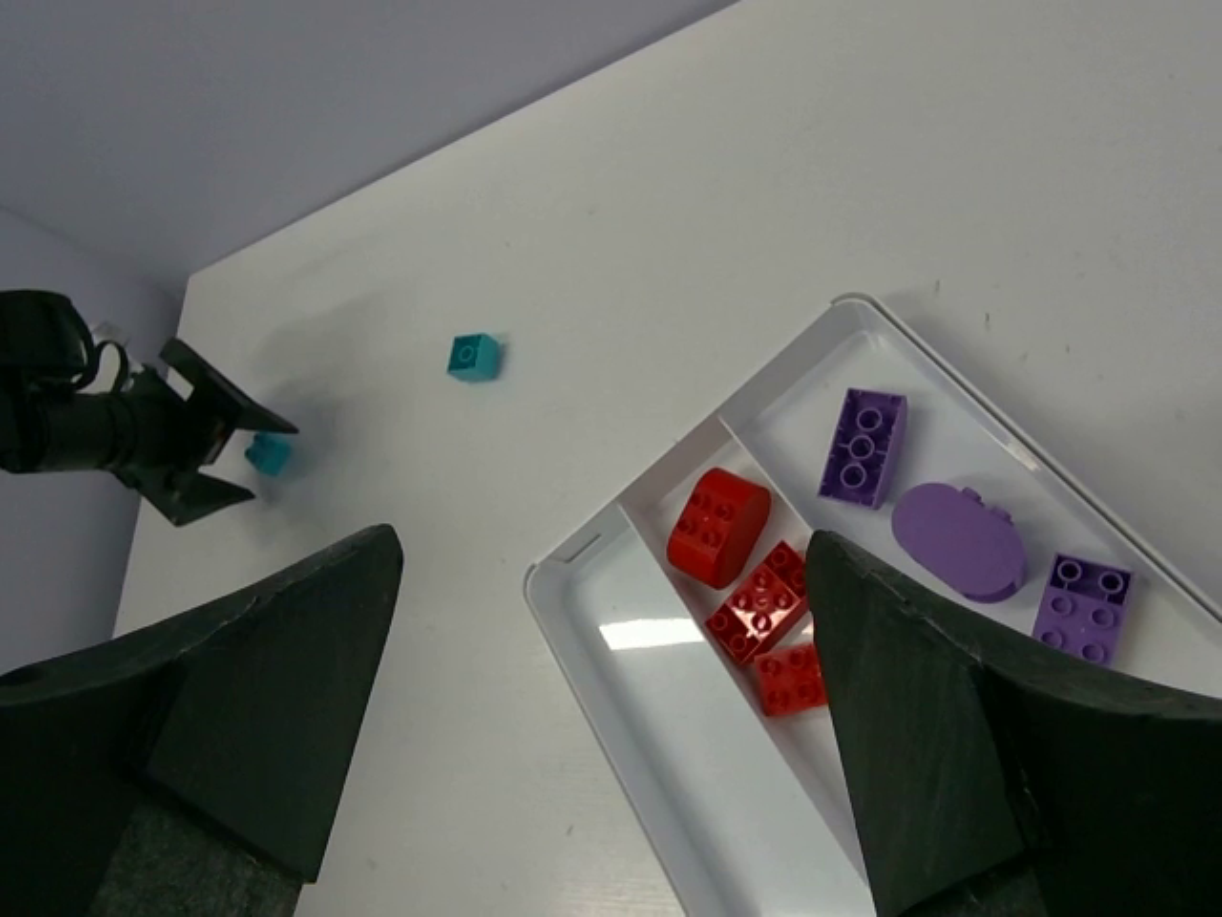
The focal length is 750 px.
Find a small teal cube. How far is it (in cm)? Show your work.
Position in the image: (478, 352)
Edges: (449, 358), (499, 358)
Apparent size = 499 - 449 = 50 px
Actual size ~ 3.8 cm
Depth = focal length * actual size / apparent size = 750 * 3.8 / 50 = 57.0 cm
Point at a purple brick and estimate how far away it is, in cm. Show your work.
Position in the image: (867, 440)
Edges: (851, 501), (880, 392)
Apparent size = sqrt((880 - 851)**2 + (501 - 392)**2) = 113 px
Actual size ~ 6.0 cm
Depth = focal length * actual size / apparent size = 750 * 6.0 / 113 = 39.8 cm
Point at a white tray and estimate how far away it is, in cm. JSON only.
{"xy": [736, 791], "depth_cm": 39.6}
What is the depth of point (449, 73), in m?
0.65
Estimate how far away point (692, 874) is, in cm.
38.0
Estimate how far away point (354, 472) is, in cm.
63.4
